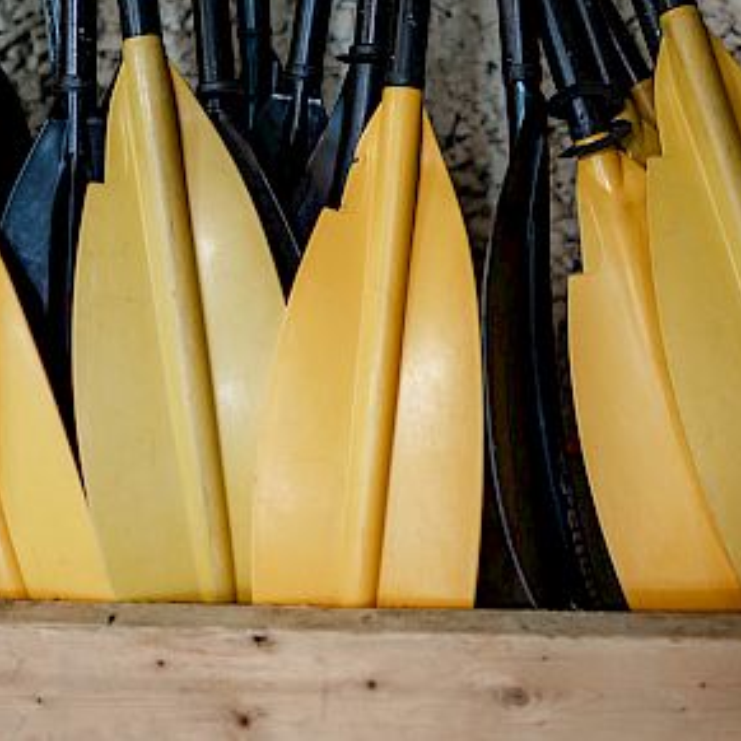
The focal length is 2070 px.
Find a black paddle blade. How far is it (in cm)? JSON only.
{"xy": [533, 416], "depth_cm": 157.2}
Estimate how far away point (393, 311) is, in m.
1.539
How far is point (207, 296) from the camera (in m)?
1.581
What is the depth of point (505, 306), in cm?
157.0
